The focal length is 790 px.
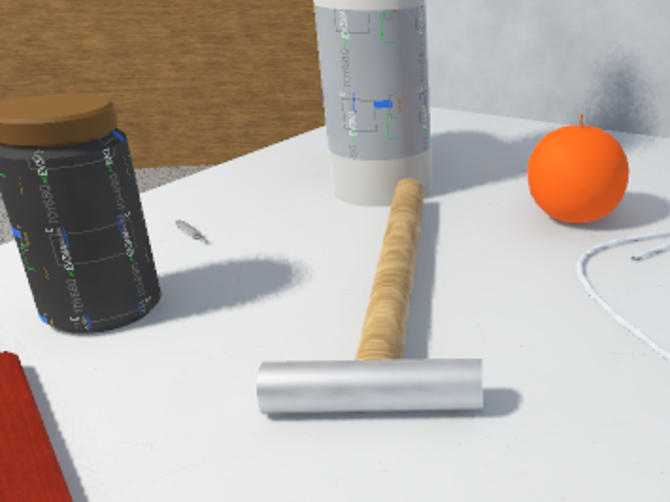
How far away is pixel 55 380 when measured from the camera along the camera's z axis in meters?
0.464

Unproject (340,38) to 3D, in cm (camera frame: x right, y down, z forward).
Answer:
(0.9, -16.2, 63.8)

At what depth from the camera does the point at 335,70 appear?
0.653m

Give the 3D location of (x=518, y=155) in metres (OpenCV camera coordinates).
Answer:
(0.187, -0.098, 0.795)

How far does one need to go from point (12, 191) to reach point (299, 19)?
2.479m

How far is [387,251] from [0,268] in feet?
0.897

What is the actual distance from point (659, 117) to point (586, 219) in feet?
0.993

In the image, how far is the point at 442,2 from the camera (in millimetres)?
942

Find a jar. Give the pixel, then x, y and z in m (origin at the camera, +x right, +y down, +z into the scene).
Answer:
(74, 210), at (-0.136, -0.020, 0.477)

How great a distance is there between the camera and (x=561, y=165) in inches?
22.85

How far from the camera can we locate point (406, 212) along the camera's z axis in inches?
23.36

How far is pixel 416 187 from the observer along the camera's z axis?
648 millimetres

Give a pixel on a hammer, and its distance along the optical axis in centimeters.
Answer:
[378, 346], 41.4 centimeters

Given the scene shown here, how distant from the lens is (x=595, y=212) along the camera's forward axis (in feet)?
1.931

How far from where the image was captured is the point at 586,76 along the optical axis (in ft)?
2.830
